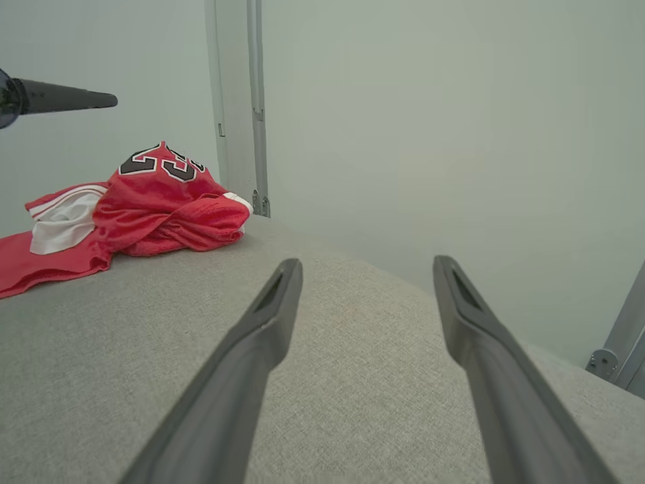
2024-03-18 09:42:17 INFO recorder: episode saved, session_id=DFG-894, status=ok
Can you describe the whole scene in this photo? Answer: A crumpled red garment with white parts and dark markings lies on a grey, fabric-like surface, with pale panels behind it. Two grey gripper fingers reach in from the bottom edge, and a dark, pointed object juts in from the left.
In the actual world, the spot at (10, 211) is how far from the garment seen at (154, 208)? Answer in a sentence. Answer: From the spot at (10, 211) to the garment seen at (154, 208) it is 56.5 cm.
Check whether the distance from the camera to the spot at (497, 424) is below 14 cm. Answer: Yes
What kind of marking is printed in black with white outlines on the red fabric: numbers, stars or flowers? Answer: Numbers
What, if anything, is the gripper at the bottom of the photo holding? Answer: Nothing; it's empty.
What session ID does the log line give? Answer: The session ID is DFG-894.
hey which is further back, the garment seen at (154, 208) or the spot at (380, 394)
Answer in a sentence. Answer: Between the garment seen at (154, 208) and the spot at (380, 394), the greater distance from the camera belongs to the garment seen at (154, 208).
